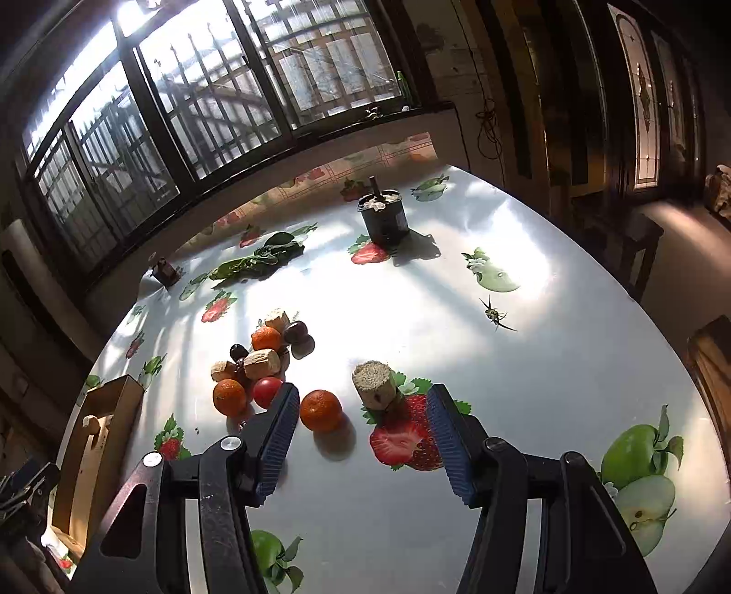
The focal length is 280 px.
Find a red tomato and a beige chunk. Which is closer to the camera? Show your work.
Red tomato: pixel (265, 390), depth ≈ 22.4 cm
Beige chunk: pixel (377, 388), depth ≈ 19.2 cm
Depths: 19.2 < 22.4
Answer: beige chunk
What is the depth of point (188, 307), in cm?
46.9
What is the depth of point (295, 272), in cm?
40.4
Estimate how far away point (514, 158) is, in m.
1.07
